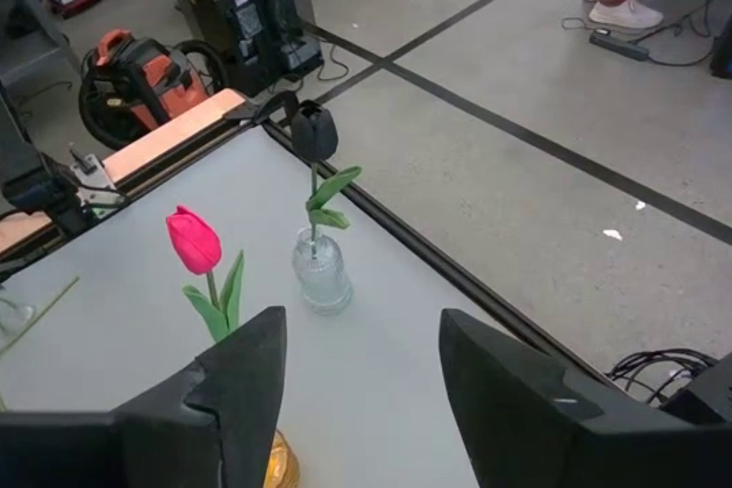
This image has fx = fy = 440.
To grasp the red tulip at pixel x=193, y=237, the gripper must open about 26 mm.
Relative to the camera, the narrower leaf at pixel x=324, y=216 sits at a depth of 401 mm.
Taking depth into account, the red tulip at pixel x=193, y=237 and the narrower leaf at pixel x=324, y=216 are 149 mm apart.
The estimated length of the red tulip at pixel x=193, y=237 is 45 mm.
